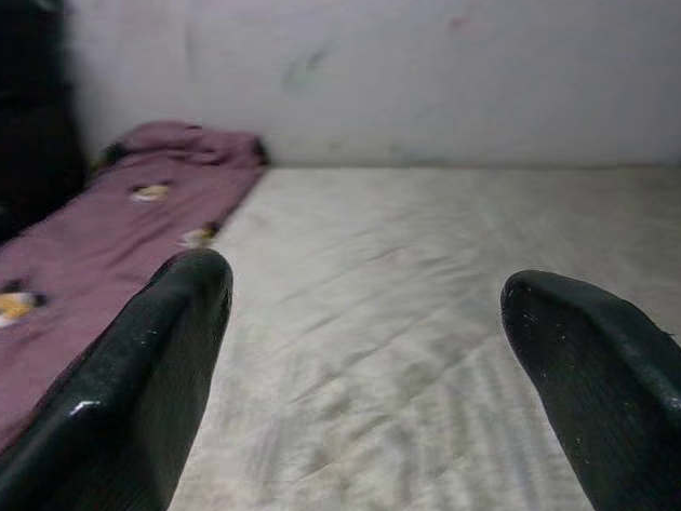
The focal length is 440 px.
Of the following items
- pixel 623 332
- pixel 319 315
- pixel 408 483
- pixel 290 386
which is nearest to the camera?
pixel 623 332

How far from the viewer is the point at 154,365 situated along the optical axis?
62 millimetres

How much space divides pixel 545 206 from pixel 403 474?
31.50 inches

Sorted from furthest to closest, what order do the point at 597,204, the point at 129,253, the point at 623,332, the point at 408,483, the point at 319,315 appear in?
1. the point at 597,204
2. the point at 129,253
3. the point at 319,315
4. the point at 408,483
5. the point at 623,332

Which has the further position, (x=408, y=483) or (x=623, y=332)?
(x=408, y=483)

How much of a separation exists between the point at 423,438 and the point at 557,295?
0.490 metres

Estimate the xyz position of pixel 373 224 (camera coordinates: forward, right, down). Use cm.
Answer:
(99.5, 7.3, -7.0)

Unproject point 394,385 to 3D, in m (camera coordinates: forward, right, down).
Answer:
(0.593, 0.072, 0.175)

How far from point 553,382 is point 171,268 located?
7.7 cm

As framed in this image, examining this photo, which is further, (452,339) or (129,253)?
(129,253)

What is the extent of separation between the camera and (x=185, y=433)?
0.077 meters

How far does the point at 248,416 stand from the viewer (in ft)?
1.828

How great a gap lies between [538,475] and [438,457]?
0.107 meters

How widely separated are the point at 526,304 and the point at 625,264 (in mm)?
901

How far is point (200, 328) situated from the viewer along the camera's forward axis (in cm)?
8.0

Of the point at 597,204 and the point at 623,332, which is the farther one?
the point at 597,204

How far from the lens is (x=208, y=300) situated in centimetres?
8.5

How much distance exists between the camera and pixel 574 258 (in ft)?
2.816

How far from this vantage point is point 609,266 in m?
0.834

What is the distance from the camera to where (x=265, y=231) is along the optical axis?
97.8 centimetres

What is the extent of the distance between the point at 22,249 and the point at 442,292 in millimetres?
845

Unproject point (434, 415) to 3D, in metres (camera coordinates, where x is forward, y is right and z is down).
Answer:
(0.547, 0.116, 0.200)

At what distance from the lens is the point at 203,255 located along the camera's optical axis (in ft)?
0.308
